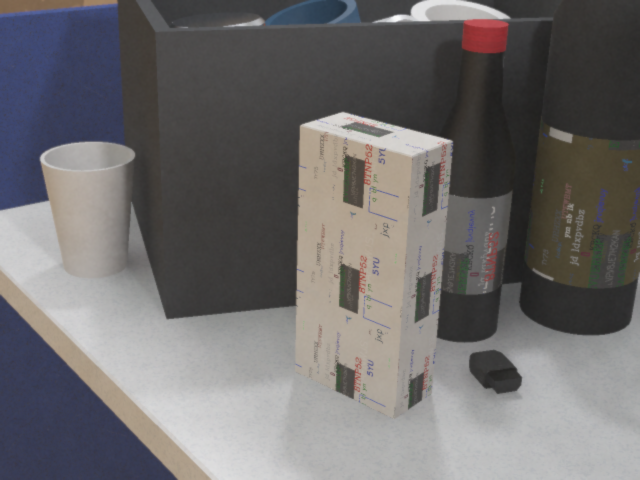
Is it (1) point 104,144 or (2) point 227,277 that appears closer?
(2) point 227,277

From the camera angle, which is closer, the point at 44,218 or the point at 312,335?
the point at 312,335

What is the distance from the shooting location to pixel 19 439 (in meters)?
1.316

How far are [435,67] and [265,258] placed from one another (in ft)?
0.633

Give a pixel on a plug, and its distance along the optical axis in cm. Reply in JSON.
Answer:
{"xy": [494, 371], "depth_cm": 67.4}

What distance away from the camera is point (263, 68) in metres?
0.702

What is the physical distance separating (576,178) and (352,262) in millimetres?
193

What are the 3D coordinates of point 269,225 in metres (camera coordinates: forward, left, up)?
(0.751, 0.038, 0.011)

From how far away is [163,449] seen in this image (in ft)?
2.073

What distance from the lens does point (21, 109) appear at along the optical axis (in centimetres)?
116.4

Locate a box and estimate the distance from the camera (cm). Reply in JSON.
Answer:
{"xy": [370, 258], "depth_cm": 61.4}

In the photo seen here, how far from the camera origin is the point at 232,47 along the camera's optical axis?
690mm

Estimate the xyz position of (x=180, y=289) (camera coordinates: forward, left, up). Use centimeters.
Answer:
(75.1, 10.6, -3.8)

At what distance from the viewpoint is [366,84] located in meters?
0.728

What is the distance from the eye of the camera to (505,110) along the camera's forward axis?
768 mm

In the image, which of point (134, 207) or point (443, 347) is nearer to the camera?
point (443, 347)

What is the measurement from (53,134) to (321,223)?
662mm

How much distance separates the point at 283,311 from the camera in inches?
30.53

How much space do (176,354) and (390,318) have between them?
177 millimetres
